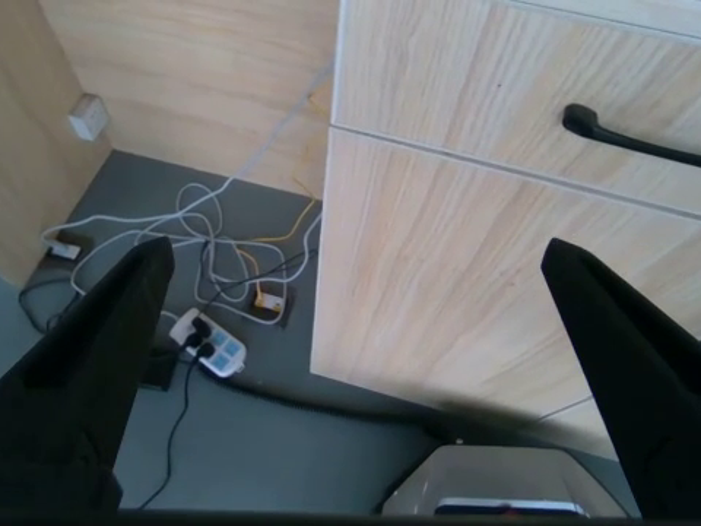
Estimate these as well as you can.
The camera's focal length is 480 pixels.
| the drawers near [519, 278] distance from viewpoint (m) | 0.50 |
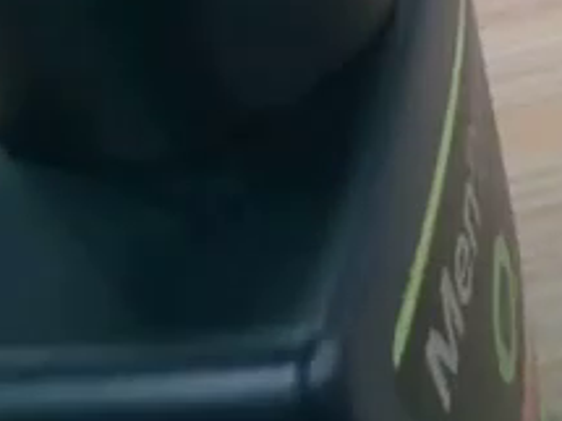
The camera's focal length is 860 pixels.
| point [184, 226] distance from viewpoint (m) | 0.05 |
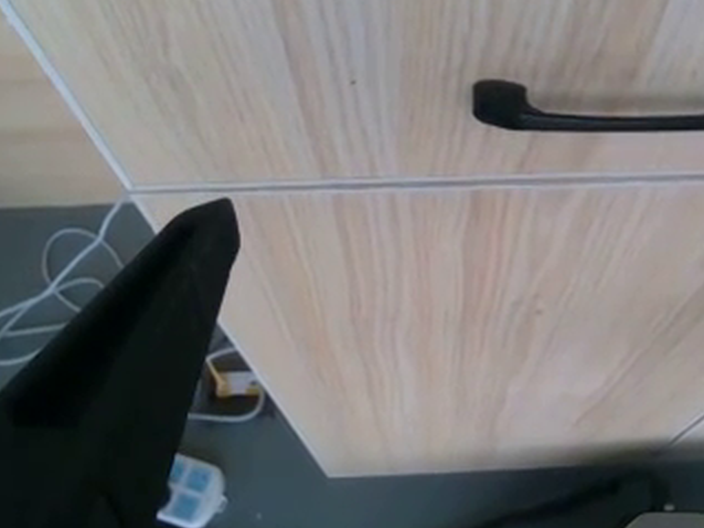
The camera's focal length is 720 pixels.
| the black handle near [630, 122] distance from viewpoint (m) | 0.27 |
